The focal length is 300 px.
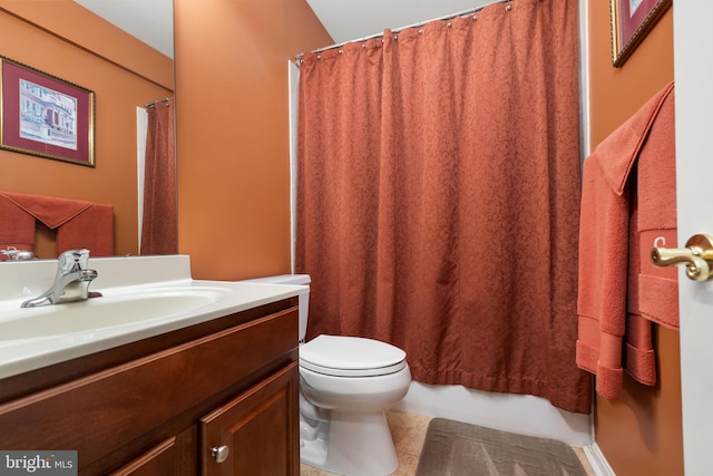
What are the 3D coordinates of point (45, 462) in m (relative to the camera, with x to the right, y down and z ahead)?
(-0.37, 0.27, 0.36)

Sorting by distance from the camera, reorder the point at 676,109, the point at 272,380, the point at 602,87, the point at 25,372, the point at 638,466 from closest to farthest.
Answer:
the point at 25,372, the point at 676,109, the point at 272,380, the point at 638,466, the point at 602,87

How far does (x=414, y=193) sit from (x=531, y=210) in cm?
54

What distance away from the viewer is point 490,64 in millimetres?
1408

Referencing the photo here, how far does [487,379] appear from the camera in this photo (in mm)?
1417

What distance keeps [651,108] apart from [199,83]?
1457mm

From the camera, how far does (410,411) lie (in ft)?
5.16

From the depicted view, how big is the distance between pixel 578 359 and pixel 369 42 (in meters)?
1.74

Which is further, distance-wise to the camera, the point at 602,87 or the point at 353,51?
the point at 353,51

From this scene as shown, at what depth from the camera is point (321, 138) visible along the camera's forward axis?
1733 millimetres

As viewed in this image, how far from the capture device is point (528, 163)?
137 centimetres

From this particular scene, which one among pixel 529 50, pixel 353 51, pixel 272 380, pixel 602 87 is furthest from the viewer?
pixel 353 51

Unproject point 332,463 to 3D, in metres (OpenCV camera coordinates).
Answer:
(-0.10, 0.90, 1.19)

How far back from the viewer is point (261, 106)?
5.02 feet

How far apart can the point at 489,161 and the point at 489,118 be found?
20 centimetres

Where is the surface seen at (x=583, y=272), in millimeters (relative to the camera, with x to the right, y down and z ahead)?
(803, 122, 1062)

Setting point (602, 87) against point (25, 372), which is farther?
point (602, 87)

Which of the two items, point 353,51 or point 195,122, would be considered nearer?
point 195,122

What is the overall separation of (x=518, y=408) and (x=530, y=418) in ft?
0.21

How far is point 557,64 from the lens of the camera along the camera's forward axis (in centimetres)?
133

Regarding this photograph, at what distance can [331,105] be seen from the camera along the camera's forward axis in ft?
5.65

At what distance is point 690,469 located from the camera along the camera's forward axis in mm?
399

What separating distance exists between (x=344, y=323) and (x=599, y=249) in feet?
3.80
